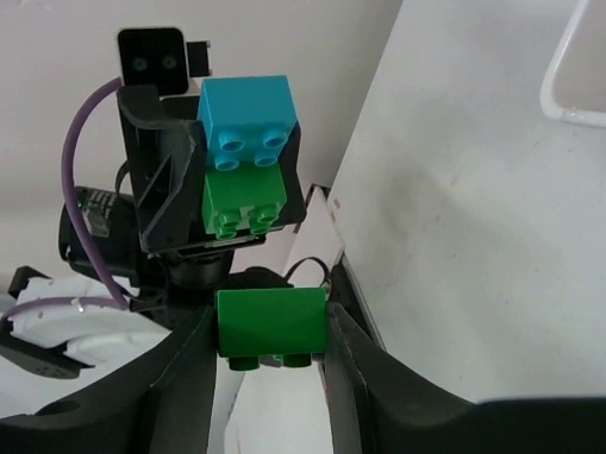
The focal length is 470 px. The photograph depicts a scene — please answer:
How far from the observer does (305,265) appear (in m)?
0.711

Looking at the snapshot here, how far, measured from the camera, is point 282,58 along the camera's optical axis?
664 millimetres

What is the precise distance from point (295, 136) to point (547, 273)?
0.176 meters

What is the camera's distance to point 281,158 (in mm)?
196

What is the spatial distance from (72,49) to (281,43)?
27.4 centimetres

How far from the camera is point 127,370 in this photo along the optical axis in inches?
3.57

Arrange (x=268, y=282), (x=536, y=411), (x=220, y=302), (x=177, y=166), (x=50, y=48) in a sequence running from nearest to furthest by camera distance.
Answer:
(x=536, y=411)
(x=220, y=302)
(x=177, y=166)
(x=268, y=282)
(x=50, y=48)

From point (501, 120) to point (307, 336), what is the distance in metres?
0.277

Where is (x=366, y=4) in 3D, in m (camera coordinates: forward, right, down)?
(0.645, 0.084, -0.298)

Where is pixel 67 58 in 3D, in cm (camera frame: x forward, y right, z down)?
(61.4, -30.9, -22.0)

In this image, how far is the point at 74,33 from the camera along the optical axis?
0.602m

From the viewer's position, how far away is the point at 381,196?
51.6cm

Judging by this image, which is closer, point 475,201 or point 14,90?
point 475,201

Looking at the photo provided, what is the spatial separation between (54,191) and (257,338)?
0.658 m

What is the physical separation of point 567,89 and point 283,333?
0.133 meters

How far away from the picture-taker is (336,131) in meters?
0.725

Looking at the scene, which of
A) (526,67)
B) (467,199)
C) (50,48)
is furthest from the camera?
(50,48)

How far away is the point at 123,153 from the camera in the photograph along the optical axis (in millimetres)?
672

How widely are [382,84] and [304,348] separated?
1.675ft

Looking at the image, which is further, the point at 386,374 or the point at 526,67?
the point at 526,67

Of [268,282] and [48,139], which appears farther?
[48,139]

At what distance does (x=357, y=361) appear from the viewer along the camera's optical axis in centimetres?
9.4

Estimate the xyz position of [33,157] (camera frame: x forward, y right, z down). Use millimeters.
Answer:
(660, -383, -99)
